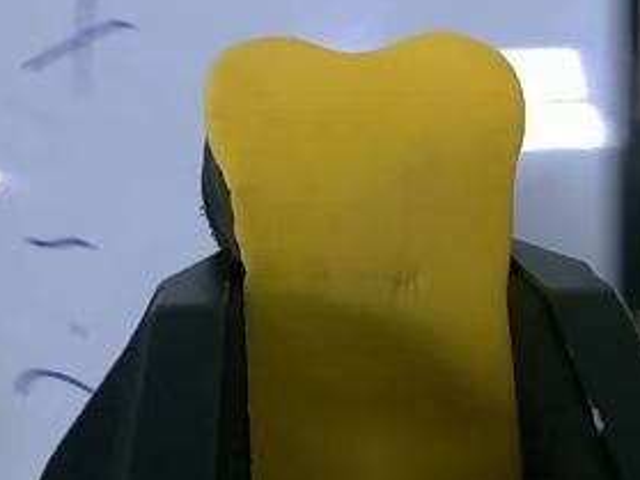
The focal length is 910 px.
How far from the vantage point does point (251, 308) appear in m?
0.084

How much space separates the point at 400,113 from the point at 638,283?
0.272 feet

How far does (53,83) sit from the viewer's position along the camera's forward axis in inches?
8.12

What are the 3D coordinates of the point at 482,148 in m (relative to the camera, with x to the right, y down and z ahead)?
(0.016, -0.009, 0.089)

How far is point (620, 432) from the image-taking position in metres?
0.068

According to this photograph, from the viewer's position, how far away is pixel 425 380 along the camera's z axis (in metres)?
0.083

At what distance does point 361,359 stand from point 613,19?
0.100 meters

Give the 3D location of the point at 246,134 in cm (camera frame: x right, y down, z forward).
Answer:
(-0.7, -1.1, 9.0)

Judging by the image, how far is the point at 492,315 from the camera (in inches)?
3.33

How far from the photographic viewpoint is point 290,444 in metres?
0.083

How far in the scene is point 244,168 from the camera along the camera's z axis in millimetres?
89

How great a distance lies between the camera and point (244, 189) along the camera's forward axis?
8.8 centimetres

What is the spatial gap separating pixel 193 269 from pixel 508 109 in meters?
0.035

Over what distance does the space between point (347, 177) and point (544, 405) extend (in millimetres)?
27

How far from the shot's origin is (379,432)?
8.3 centimetres

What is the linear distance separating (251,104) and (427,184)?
0.020m

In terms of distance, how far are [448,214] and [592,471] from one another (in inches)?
1.07

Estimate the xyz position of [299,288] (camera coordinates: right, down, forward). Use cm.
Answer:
(-0.2, 0.4, 8.4)
